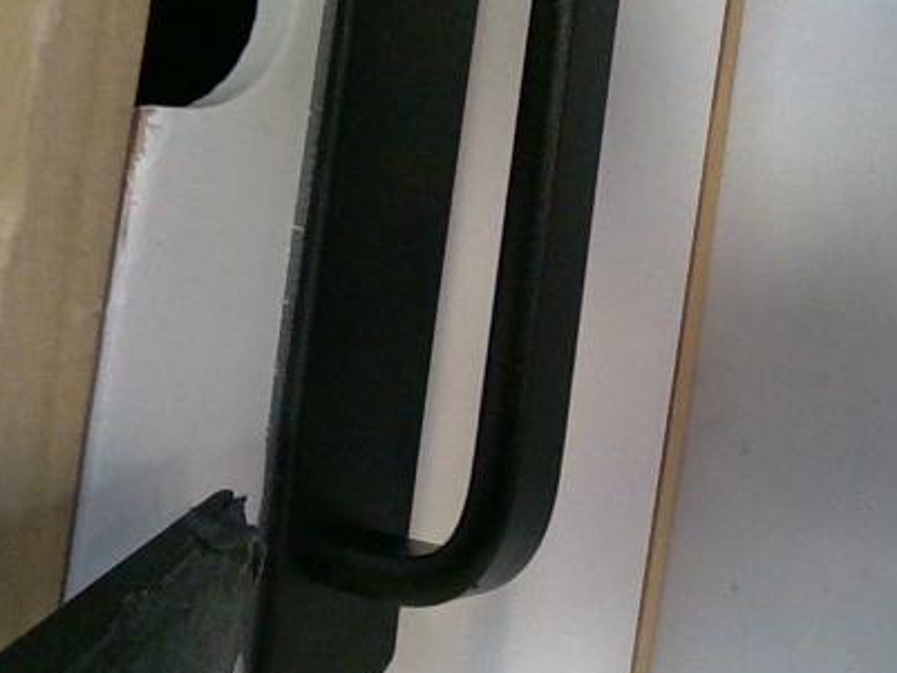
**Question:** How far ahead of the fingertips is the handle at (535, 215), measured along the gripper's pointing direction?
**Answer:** about 2.9 centimeters

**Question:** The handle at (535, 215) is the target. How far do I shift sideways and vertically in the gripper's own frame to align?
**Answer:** left by 0.9 centimeters, up by 2.6 centimeters

